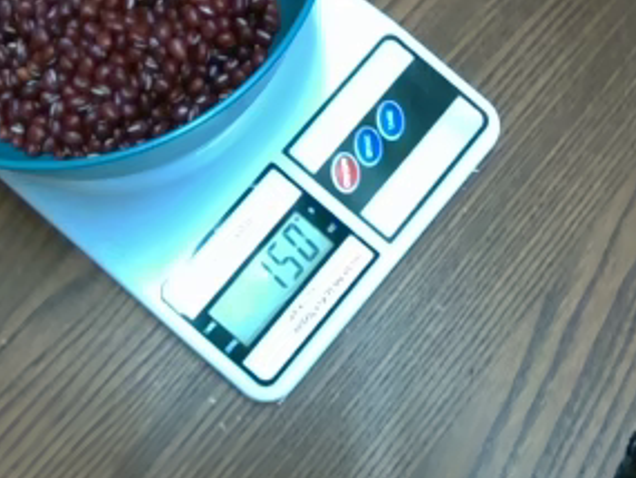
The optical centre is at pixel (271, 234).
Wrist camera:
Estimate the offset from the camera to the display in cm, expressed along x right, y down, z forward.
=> [0.2, 1.5, 27.9]
